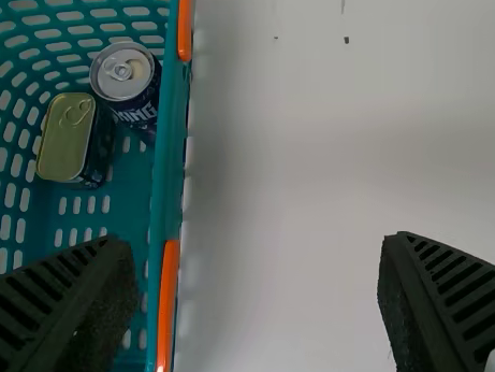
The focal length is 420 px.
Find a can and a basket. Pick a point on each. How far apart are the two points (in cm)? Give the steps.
Can: pixel (125, 71), depth ~ 33.6 cm
Basket: pixel (29, 19), depth ~ 40.1 cm
Difference across the image ~ 13.8 cm
Depth difference = 40.1 - 33.6 = 6.5 cm
Distance = sqrt(difference across the image**2 + depth difference**2) = sqrt(13.8**2 + 6.5**2) = 15.3 cm
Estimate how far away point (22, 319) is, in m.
0.082
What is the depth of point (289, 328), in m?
0.289
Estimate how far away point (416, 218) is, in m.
0.299
